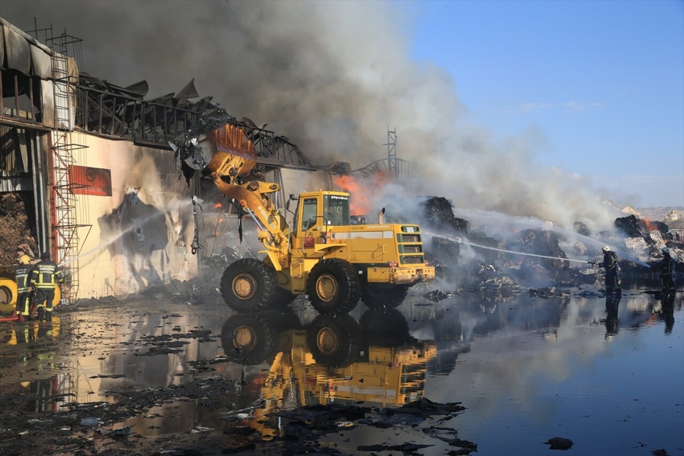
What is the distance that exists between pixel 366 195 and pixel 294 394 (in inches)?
769

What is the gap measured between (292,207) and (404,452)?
76.0 feet

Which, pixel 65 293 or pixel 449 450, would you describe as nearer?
pixel 449 450

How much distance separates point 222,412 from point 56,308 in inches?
468

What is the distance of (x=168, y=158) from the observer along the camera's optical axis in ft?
73.2

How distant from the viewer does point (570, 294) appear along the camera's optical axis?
806 inches

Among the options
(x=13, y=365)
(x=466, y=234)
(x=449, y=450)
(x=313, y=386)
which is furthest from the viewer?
(x=466, y=234)

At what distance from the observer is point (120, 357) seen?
396 inches

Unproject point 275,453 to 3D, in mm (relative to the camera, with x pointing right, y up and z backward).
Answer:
(-554, -1876, -5547)

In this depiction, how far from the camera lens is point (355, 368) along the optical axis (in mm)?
9203

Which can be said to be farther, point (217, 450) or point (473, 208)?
point (473, 208)

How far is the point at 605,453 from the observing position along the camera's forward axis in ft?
18.6

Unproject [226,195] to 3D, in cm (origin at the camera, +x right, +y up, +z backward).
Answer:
(-284, 79, -1644)

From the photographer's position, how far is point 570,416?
679 cm

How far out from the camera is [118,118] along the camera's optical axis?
21797 millimetres

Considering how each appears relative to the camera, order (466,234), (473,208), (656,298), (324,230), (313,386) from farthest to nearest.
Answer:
(473,208) > (466,234) > (656,298) > (324,230) > (313,386)

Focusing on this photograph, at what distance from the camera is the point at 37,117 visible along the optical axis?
60.5 ft

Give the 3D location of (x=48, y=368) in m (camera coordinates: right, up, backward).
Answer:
(-4.10, -1.97, -9.33)

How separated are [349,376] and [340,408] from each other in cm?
183

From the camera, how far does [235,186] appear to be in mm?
16156

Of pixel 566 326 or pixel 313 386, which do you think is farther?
pixel 566 326

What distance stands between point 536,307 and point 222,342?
29.3ft

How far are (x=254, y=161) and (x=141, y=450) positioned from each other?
1185 centimetres
